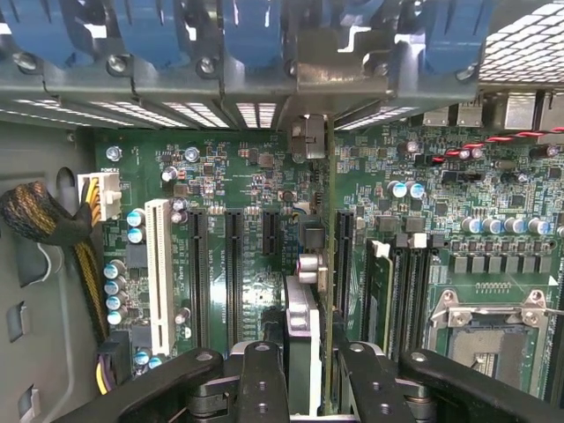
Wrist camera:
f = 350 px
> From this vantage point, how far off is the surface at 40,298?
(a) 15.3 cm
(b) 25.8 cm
a
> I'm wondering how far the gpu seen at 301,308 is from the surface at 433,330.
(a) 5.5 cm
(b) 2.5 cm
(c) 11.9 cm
c
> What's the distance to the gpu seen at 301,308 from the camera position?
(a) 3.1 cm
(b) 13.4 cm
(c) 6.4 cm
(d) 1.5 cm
b
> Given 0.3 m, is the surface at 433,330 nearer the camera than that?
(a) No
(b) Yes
b
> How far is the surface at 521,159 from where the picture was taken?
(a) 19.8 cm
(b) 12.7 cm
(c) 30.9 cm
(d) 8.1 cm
a
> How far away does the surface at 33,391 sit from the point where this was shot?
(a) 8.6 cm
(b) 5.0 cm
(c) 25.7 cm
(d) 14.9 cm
d
